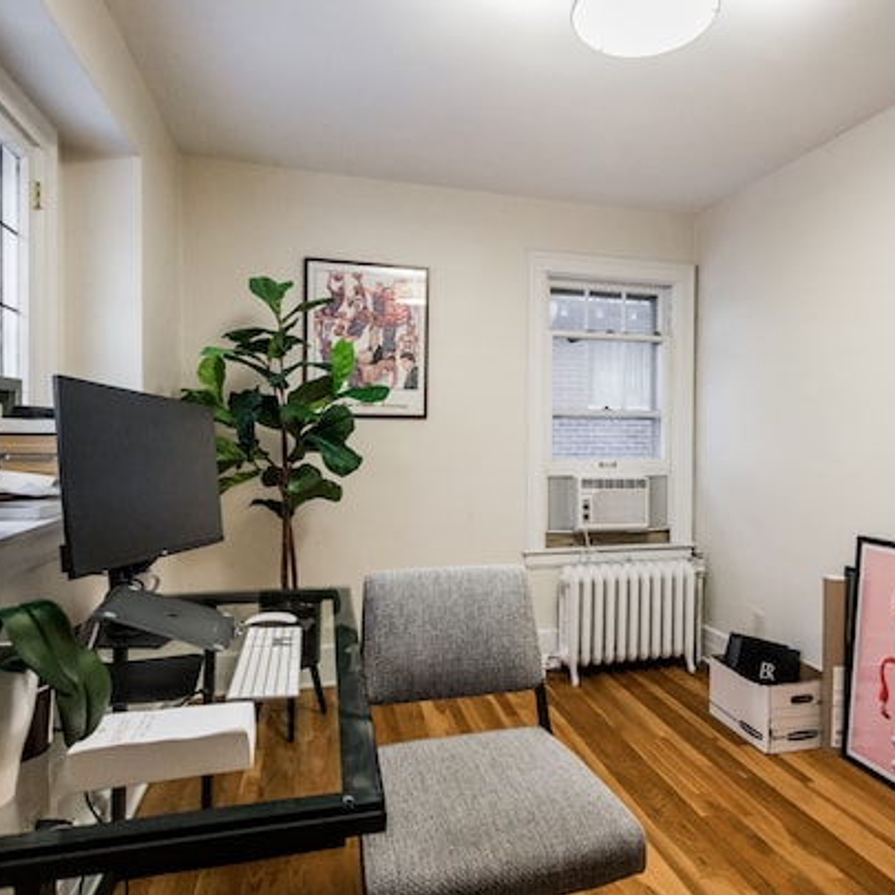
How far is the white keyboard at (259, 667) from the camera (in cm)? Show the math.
Opposite edges: (263, 625), (263, 701)
Physical size ≈ 15.2 cm
Apparent size = 701 − 625 = 76 px
Focal length ≈ 630 px
Depth = focal length × physical size / apparent size = 630 × 15.2 / 76 = 126.0 cm
